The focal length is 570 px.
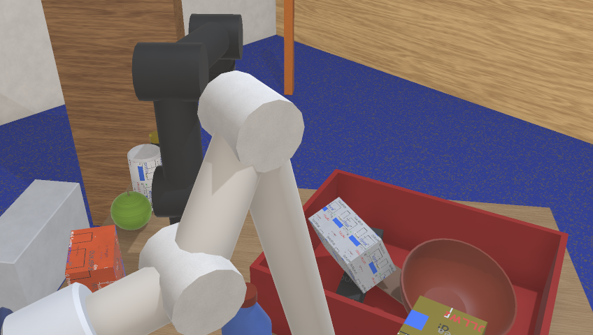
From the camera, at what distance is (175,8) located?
1944mm

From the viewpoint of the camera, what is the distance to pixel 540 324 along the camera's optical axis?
777 mm

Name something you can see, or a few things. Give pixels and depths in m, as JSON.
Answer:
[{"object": "box", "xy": [352, 244], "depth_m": 0.861}, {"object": "bowl", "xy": [460, 282], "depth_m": 0.925}]

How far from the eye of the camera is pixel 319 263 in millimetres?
1007

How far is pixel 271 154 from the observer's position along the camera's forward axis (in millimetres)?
414

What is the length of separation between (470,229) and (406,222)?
11.3cm

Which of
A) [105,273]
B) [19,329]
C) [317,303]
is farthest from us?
[105,273]

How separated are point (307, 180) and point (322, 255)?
1785 millimetres

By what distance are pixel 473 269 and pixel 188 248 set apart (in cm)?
64.3

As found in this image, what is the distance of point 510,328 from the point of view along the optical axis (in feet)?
2.70

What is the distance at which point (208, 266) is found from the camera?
0.38 metres

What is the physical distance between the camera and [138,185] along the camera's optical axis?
1.10m

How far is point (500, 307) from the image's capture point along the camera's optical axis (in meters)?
0.88

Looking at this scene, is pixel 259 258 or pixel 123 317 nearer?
pixel 123 317

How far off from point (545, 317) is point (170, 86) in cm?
58.3

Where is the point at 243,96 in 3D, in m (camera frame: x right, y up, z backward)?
(-0.038, 0.050, -0.403)

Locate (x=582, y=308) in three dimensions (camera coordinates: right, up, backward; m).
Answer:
(0.463, -0.228, -0.925)

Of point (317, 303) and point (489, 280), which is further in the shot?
point (489, 280)
